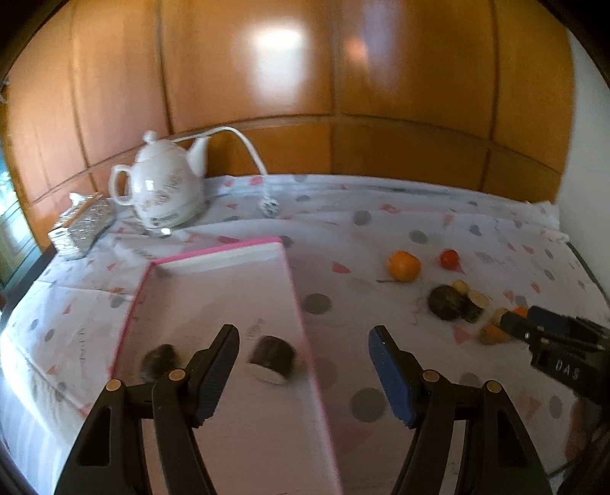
Is the camera closer to the surface at 182,330 than to the surface at 459,259?
Options: Yes | No
-> Yes
how far behind the surface at 216,233, depth-wise, is the surface at 322,178?
Options: 20cm | 11cm | 37cm
-> 11cm
Let me know the depth of the surface at 137,102.
Options: 21cm | 36cm
-> 36cm
Which one is closer to the lens, the surface at 307,326 or the surface at 129,217, in this image?
Options: the surface at 129,217 | the surface at 307,326
-> the surface at 307,326
Could you tell me how far apart the surface at 137,102 and the surface at 459,259 really are?
Options: 77cm | 17cm | 46cm | 28cm
-> 77cm
